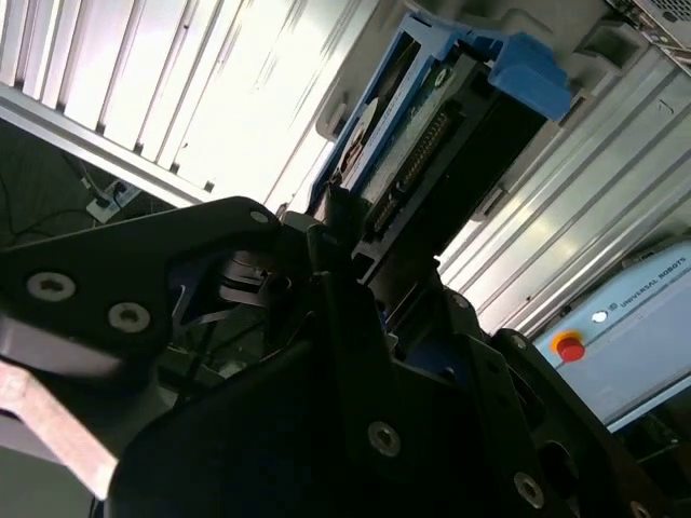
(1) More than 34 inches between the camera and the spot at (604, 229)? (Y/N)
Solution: N
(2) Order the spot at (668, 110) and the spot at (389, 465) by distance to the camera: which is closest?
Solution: The closer one is the spot at (389, 465).
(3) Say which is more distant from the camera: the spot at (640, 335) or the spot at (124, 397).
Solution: That would be the spot at (640, 335).
